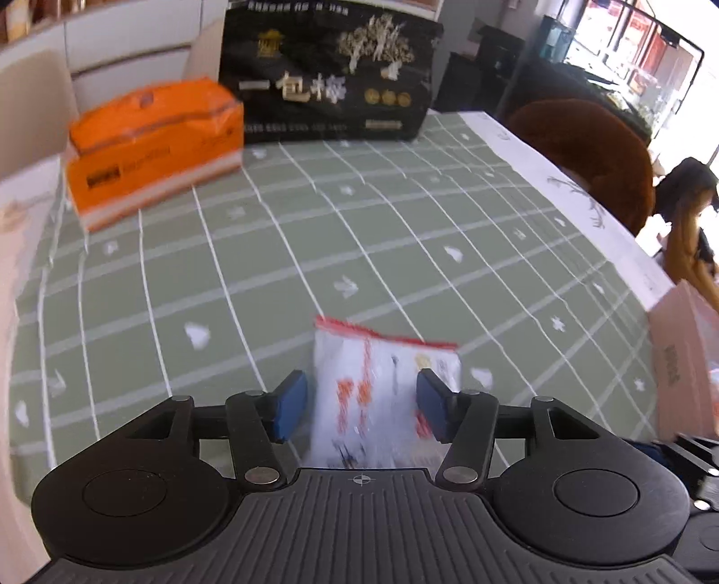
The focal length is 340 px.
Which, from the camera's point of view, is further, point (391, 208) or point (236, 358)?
point (391, 208)

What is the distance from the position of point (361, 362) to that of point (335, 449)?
4.4 cm

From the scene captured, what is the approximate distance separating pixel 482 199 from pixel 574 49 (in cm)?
230.1

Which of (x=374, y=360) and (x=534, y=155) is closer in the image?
(x=374, y=360)

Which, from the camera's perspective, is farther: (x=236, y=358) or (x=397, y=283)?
(x=397, y=283)

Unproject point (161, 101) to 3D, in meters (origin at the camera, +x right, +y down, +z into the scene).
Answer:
(-0.153, -0.150, 0.193)

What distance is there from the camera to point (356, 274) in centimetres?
22.8

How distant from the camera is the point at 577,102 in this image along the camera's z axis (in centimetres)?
73.0

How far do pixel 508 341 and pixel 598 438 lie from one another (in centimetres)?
16.4

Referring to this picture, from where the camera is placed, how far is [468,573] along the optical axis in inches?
1.39

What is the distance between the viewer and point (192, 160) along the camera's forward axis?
230 mm

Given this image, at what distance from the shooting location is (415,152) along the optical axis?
1.192ft

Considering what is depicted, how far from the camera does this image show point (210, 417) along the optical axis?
0.280 feet

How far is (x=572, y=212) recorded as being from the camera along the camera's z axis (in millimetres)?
379

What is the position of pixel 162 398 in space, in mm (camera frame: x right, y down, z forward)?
(-103, 53, 149)

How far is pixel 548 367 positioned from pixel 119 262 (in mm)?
314

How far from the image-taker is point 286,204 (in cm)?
25.9

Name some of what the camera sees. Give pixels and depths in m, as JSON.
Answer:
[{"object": "brown round chair", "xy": [584, 157], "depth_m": 0.741}, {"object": "green checked tablecloth", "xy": [315, 234], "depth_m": 0.244}]
